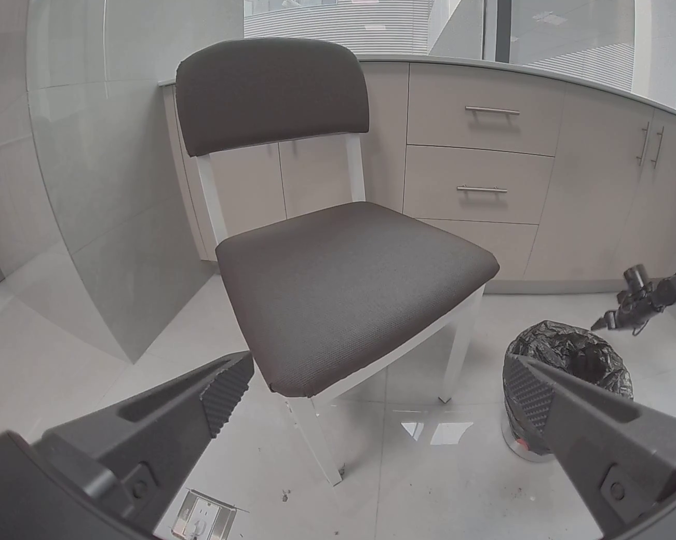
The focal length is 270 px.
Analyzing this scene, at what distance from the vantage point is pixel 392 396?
67.0 centimetres

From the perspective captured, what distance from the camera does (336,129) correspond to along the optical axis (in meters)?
0.529

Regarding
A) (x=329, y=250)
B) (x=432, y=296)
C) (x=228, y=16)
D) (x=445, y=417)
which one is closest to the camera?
(x=432, y=296)

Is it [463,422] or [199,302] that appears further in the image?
[199,302]

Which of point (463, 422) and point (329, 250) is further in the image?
point (463, 422)

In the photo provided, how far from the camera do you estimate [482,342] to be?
77.9 cm

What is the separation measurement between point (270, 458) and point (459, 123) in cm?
94.5

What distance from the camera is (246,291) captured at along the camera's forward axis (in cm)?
35.0

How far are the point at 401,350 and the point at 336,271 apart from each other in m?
0.136

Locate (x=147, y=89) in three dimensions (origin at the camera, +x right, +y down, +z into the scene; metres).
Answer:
(-0.608, -0.521, 0.621)

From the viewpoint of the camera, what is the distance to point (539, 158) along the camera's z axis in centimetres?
58.9

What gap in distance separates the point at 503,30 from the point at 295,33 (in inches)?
35.60

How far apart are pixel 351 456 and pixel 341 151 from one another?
77.5cm

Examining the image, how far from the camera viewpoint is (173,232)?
0.889 meters

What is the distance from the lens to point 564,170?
0.586 meters

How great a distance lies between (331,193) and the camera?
790 millimetres

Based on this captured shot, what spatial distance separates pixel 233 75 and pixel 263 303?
384 mm

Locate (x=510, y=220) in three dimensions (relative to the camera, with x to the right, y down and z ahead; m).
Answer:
(0.532, -0.143, 0.718)

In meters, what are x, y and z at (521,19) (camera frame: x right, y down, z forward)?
(0.724, -1.001, 0.630)

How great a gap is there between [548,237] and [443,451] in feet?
2.347

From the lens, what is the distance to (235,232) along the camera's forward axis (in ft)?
3.064

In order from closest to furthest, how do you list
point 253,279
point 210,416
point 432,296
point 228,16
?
1. point 210,416
2. point 432,296
3. point 253,279
4. point 228,16

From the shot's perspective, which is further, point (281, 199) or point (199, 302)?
point (199, 302)
